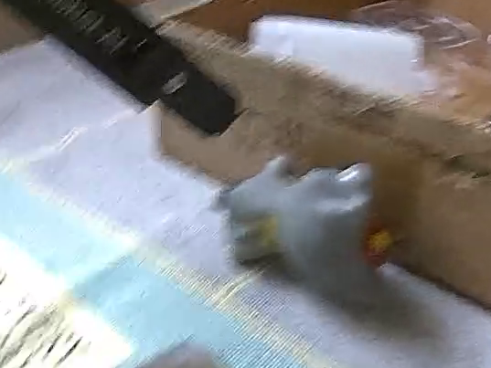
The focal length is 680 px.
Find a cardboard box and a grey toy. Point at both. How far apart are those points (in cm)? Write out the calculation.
Cardboard box: pixel (487, 217), depth ≈ 25.0 cm
Grey toy: pixel (314, 221), depth ≈ 25.8 cm
Gap across the image ≈ 7.1 cm
Depth gap = 25.8 − 25.0 = 0.8 cm
Distance = √(gap across the image² + depth gap²) = √(7.1² + 0.8²) = 7.1 cm
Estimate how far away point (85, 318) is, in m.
0.284
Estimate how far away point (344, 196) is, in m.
0.254
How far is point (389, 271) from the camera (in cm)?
30.1
